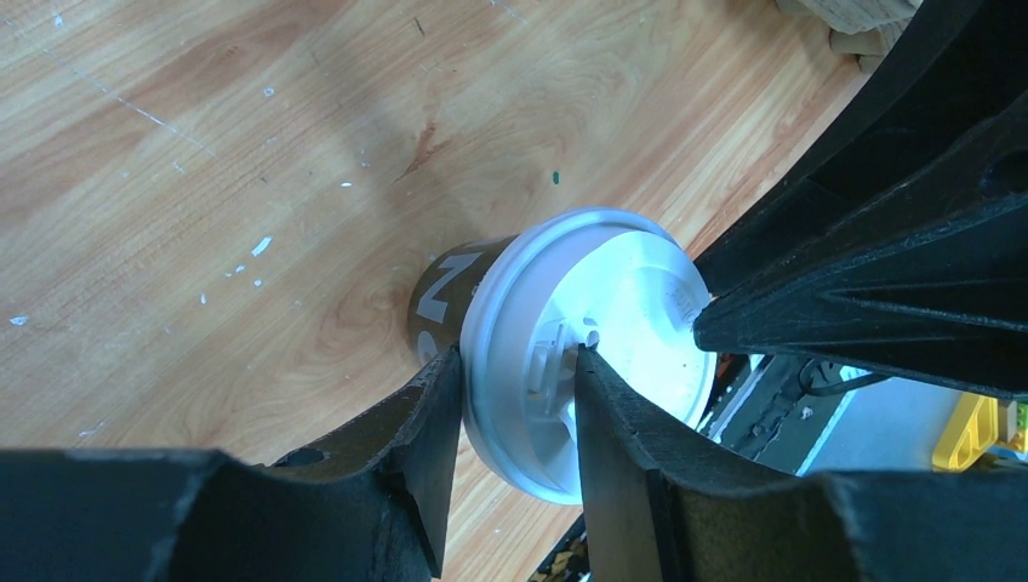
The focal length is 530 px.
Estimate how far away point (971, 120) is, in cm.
12.2
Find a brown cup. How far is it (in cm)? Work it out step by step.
Pixel: (451, 278)
Opposite edges: (414, 353), (475, 242)
Apparent span = sqrt((475 - 414)^2 + (353 - 242)^2) = 127 px
Real span: about 5.2 cm
Distance from the camera = focal length * real span / apparent span = 530 * 5.2 / 127 = 21.7 cm
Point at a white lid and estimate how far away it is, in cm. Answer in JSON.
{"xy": [590, 281], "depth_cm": 14.0}
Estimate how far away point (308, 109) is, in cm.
19.1
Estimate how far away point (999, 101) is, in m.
0.12
